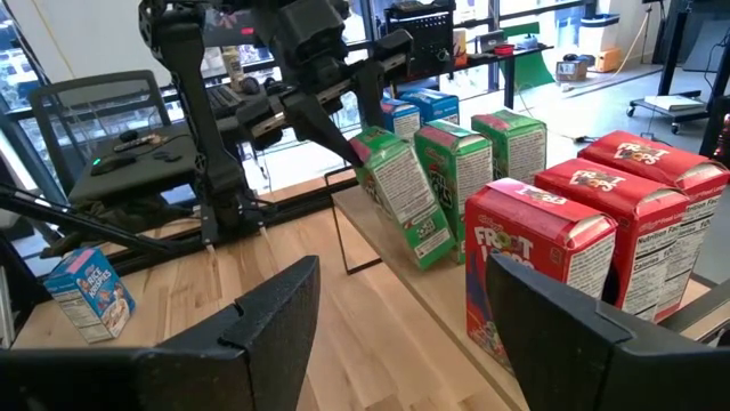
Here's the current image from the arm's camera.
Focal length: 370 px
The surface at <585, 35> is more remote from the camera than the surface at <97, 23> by 164.5 cm.
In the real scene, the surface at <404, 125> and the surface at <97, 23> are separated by 314.6 cm, point to point.
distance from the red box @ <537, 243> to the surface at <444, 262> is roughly 18.2 cm
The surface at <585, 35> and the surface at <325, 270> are 485.6 cm apart.
